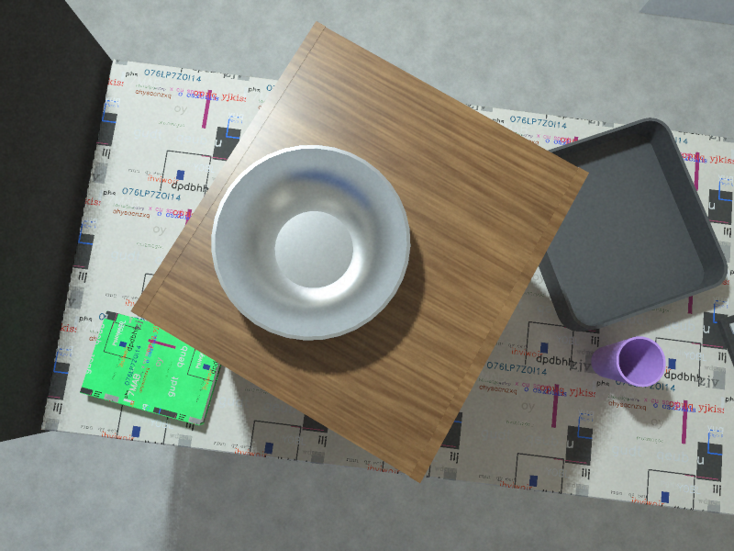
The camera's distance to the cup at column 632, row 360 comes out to 89.7 cm.
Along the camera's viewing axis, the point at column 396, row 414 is 54.7 cm out.
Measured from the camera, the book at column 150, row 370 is 88.8 cm away.
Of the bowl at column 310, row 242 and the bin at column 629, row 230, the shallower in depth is the bowl.
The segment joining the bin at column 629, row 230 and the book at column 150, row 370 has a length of 73.9 cm.
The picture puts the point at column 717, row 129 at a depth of 192.9 cm.
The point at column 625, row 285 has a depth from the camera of 94.7 cm.
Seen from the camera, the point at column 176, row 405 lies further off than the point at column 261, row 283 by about 33.3 cm.
